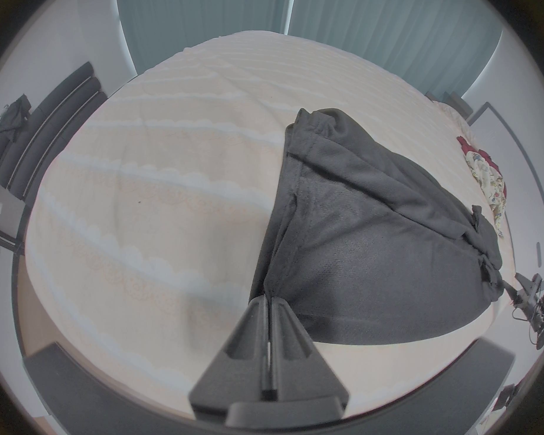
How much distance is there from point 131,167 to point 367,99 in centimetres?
43.8

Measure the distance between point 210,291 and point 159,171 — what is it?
0.12 m

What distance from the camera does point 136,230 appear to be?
9.9cm

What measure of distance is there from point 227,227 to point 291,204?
0.169 ft

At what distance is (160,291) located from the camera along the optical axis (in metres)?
0.09

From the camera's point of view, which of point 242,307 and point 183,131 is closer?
point 242,307

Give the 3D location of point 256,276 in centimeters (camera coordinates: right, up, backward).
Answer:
(-1.0, -3.9, -9.8)

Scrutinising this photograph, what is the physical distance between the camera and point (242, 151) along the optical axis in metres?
0.14

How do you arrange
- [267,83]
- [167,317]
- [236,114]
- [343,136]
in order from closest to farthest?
1. [167,317]
2. [343,136]
3. [236,114]
4. [267,83]

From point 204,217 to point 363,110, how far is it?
0.31 m

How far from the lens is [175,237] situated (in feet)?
0.34

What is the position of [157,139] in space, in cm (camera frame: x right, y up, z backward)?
(-12.9, 8.9, -13.8)

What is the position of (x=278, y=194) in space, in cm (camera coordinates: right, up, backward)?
(0.5, 1.9, -12.3)

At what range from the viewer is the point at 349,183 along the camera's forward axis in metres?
0.13

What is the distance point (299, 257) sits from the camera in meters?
0.10

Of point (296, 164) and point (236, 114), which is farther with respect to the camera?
point (236, 114)

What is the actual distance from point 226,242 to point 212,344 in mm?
72

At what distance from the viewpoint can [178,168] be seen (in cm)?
12.6

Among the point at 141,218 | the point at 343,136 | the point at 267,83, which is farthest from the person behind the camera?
the point at 267,83

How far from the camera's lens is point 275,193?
128 millimetres

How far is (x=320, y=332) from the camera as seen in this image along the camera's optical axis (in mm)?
90

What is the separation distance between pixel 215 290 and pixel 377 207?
0.496 feet

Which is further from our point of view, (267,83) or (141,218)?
(267,83)
